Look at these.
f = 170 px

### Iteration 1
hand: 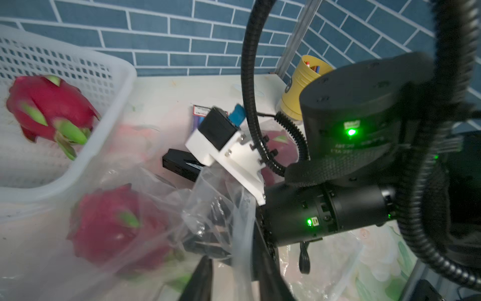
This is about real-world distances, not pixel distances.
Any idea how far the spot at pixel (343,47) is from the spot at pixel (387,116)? ~62.0 cm
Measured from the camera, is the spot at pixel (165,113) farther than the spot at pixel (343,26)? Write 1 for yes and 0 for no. 0
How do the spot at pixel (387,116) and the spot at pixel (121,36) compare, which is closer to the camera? the spot at pixel (387,116)
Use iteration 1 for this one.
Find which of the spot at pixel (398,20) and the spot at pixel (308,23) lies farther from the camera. the spot at pixel (308,23)
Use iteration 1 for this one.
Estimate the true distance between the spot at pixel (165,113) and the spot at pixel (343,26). ~59.5 cm

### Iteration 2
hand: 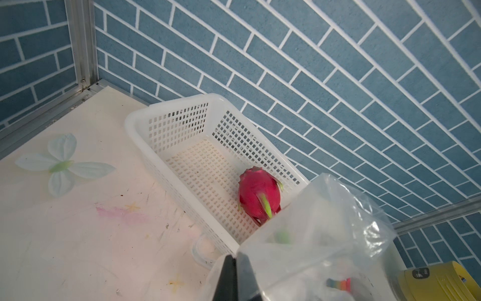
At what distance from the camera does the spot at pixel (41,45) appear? ~30.5 cm
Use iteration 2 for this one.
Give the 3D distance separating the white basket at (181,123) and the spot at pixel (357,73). ~39.0 cm
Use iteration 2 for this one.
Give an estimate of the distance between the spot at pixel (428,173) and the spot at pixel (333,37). ~50.8 cm
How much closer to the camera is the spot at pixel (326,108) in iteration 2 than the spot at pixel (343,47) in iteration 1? 12.3 cm
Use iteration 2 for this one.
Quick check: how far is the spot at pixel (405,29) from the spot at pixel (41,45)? ~65.9 cm
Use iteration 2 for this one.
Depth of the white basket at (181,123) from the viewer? ~36.9 cm
